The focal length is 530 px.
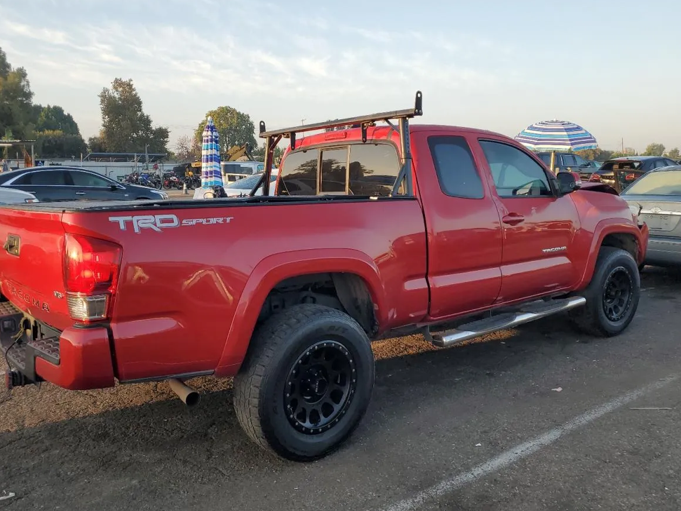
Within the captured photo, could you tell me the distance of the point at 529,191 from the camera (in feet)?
15.0

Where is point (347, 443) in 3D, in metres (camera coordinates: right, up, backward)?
(0.04, -1.13, -3.26)

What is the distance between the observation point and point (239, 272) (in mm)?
2772

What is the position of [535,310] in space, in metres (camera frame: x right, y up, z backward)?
(1.65, -0.46, -4.56)

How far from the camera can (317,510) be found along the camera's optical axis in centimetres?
261

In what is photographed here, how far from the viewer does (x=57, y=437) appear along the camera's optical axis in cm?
326

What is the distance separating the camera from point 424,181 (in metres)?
3.75

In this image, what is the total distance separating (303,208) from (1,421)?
7.96 ft

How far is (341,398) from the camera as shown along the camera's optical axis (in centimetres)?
316

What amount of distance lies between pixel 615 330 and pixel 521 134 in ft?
36.9

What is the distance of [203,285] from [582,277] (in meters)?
3.69

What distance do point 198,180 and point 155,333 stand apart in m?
37.0

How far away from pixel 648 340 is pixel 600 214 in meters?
1.34

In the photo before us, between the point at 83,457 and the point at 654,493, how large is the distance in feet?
10.1

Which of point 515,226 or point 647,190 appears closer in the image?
point 515,226

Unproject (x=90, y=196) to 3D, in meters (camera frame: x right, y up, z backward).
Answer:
(-4.99, 1.18, -10.54)

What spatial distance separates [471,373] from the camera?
442 centimetres

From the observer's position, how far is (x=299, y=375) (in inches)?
119

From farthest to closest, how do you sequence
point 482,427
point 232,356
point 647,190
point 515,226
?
point 647,190 → point 515,226 → point 482,427 → point 232,356

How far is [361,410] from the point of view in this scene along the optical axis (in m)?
3.22

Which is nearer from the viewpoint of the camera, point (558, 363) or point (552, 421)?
point (552, 421)

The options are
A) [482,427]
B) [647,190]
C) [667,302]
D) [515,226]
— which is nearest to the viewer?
[482,427]

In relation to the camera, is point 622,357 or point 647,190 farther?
point 647,190
